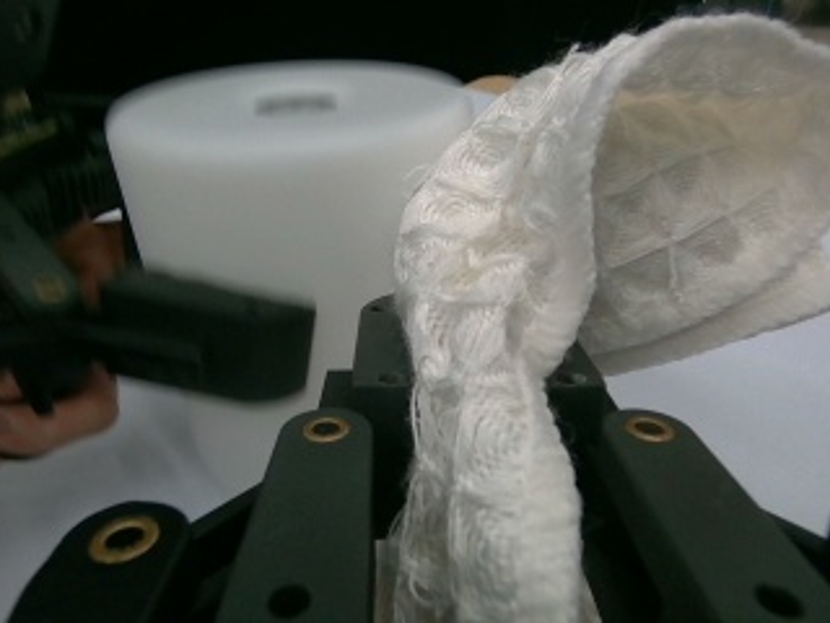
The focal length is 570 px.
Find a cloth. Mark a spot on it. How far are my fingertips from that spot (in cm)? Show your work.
Where the fingertips would meet: pixel (453, 343), depth ~ 11.2 cm
Cloth: pixel (587, 273), depth ~ 7.9 cm
Forward = object depth - fingertip depth = 7.9 - 11.2 = -3.3 cm
Right of the fingertips ~ 1.6 cm
Down from the fingertips ~ -1.2 cm
Total distance = sqrt(forward**2 + right**2 + down**2) = sqrt((-3.3)**2 + 1.6**2 + (-1.2)**2) = 3.9 cm
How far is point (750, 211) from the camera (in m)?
0.110
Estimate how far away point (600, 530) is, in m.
0.073
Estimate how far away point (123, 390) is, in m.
0.280
